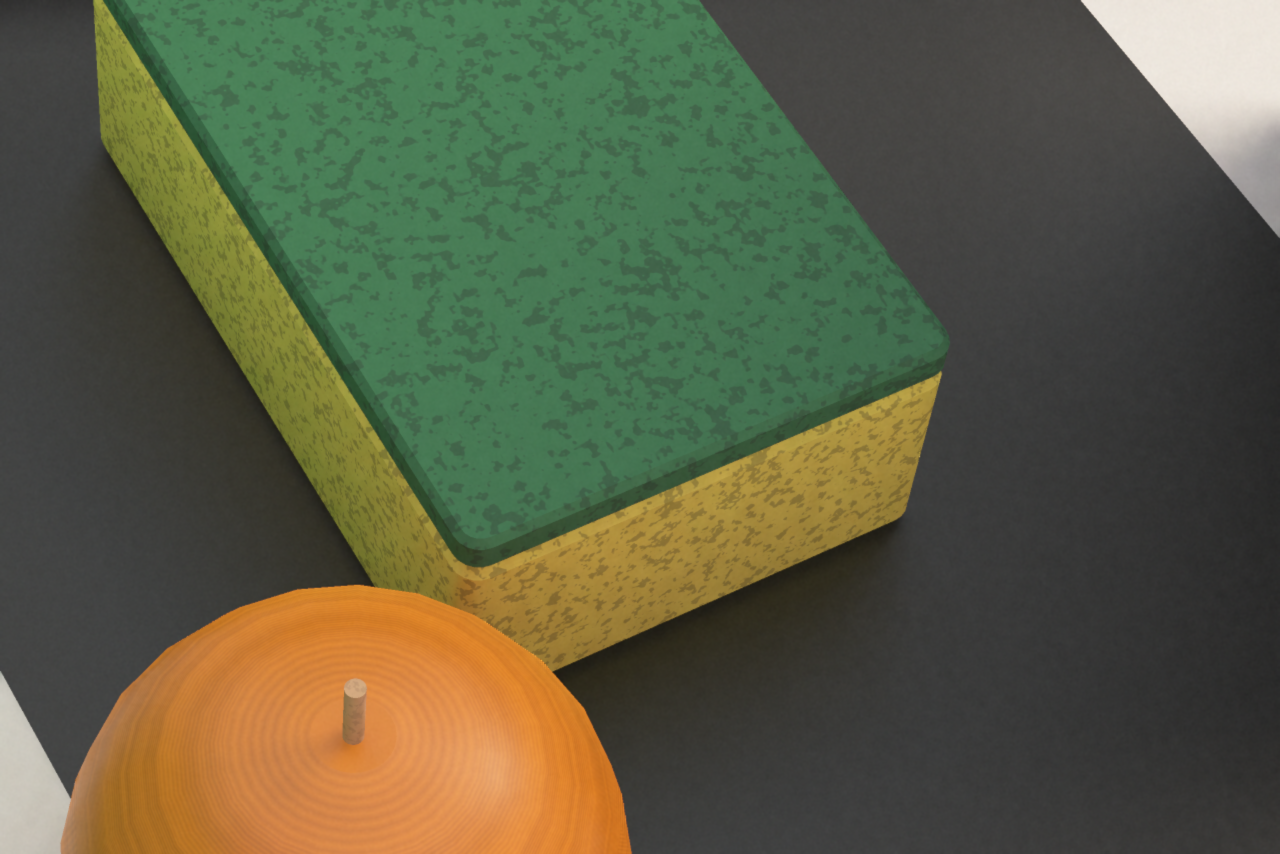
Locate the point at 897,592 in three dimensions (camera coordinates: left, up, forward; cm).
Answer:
(-3.6, -2.3, 48.8)

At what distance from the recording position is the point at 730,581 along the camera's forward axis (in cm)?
48.1

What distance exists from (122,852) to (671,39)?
0.151m

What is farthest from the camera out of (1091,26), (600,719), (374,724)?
(1091,26)

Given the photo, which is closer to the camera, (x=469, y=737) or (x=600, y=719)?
(x=469, y=737)

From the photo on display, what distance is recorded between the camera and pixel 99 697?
467mm

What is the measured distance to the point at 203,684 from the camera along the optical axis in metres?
0.403

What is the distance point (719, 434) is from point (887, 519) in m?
0.049

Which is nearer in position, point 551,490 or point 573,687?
point 551,490

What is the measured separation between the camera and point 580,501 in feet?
1.454

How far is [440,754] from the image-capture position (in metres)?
0.396

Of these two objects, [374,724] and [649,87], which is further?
[649,87]

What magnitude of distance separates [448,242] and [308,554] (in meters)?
0.050

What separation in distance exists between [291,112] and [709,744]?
102mm

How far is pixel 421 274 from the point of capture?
0.462 metres

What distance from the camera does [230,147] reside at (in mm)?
471

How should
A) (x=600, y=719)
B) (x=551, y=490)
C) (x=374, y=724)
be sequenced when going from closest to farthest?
1. (x=374, y=724)
2. (x=551, y=490)
3. (x=600, y=719)

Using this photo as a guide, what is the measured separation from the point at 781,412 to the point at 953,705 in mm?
53

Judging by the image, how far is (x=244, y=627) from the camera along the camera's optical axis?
1.344 ft

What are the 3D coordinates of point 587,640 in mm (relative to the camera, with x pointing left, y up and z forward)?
(7, -29, 472)

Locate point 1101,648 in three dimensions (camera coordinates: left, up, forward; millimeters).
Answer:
(-64, -31, 486)

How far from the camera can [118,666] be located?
0.470 m

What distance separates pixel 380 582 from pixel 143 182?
7.4 cm
